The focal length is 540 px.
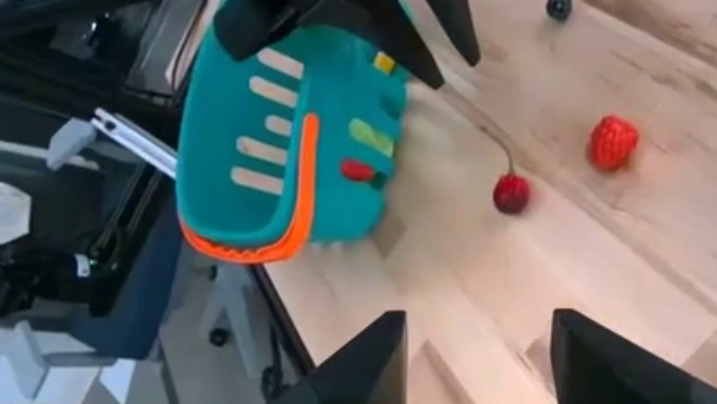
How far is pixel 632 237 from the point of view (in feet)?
0.853

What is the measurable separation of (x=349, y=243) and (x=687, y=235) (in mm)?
248

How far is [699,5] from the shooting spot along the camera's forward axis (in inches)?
10.39

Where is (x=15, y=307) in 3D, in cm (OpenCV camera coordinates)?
(-41.0, 12.9, 70.5)

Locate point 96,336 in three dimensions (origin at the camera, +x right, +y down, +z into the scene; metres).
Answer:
(-0.728, 0.379, 1.605)

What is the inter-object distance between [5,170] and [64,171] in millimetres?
146

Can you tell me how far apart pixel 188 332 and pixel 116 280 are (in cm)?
182.7

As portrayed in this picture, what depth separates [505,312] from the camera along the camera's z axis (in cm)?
30.5

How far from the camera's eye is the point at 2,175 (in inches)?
66.66

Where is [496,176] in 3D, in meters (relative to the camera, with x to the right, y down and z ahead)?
(0.087, -0.016, 0.334)

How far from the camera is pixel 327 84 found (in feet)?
1.119

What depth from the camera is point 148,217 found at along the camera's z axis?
0.728m

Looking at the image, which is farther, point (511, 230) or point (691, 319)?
point (511, 230)

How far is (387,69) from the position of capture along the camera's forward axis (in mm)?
394

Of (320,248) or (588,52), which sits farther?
(320,248)

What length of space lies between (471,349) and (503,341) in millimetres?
23

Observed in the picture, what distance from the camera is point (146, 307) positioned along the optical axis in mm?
1533

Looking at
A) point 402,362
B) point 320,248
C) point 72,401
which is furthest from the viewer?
point 72,401

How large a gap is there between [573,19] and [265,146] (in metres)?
0.269

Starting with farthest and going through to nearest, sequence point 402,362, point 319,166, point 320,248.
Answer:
point 320,248
point 319,166
point 402,362

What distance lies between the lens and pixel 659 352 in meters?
0.236

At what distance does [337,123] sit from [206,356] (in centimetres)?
214.3

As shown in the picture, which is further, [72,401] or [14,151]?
[72,401]
